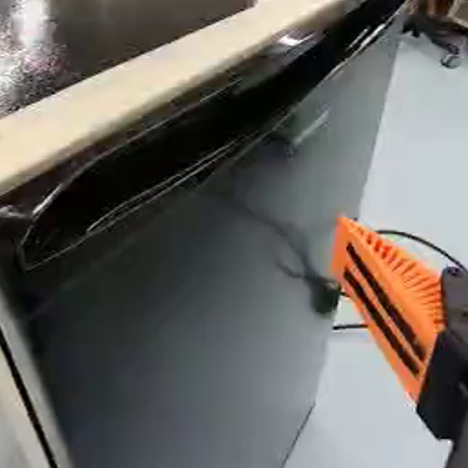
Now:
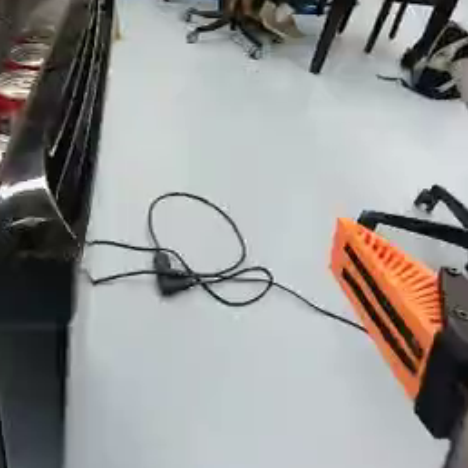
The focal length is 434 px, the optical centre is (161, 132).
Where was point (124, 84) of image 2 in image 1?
hidden
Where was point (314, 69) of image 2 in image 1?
out of view
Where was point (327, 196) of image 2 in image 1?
out of view
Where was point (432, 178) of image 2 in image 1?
out of view
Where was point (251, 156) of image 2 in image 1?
out of view
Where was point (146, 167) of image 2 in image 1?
hidden
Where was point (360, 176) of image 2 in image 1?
out of view
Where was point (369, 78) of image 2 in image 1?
out of view
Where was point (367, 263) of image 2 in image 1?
on the gripper
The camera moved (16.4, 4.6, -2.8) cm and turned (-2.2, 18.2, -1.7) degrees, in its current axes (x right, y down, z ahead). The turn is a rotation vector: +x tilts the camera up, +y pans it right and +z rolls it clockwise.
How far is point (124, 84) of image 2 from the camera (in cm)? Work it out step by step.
In image 1: hidden, so can't triangulate
Depth by eye ≈ 205.1 cm
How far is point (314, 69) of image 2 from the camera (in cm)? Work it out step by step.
In image 1: out of view, so can't triangulate
Depth by eye ≈ 248.0 cm
